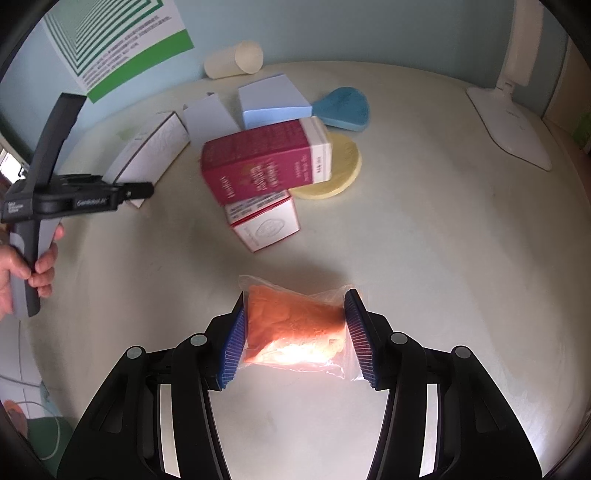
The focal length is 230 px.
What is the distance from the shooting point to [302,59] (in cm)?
29.8

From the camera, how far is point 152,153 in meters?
0.190

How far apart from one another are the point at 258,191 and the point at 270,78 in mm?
182

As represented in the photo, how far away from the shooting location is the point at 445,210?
152 millimetres

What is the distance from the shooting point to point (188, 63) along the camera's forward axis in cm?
31.6

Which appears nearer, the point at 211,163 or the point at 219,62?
the point at 211,163

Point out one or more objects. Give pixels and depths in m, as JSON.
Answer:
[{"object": "yellow disc", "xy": [339, 166], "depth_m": 0.172}, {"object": "tipped paper cup", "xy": [235, 60], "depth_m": 0.266}, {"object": "small red-and-white box", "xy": [265, 225], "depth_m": 0.138}, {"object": "blue sponge", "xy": [342, 106], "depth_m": 0.196}, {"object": "pale blue box", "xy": [274, 99], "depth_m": 0.183}, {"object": "crimson box", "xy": [258, 163], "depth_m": 0.109}]

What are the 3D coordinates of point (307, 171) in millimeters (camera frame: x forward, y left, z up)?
(121, -5, 39)

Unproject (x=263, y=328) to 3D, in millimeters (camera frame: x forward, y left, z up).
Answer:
(103, 17, -42)

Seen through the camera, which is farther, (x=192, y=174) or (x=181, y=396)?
(x=192, y=174)

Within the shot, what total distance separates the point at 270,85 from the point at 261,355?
0.247 meters

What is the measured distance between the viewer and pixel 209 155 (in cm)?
11.0

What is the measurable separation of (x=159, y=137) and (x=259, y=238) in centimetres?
16.7

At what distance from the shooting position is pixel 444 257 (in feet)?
0.455

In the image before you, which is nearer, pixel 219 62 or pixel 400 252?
pixel 400 252

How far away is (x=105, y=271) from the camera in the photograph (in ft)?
0.603

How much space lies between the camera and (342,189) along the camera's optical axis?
16.8 centimetres

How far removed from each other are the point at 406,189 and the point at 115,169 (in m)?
0.275
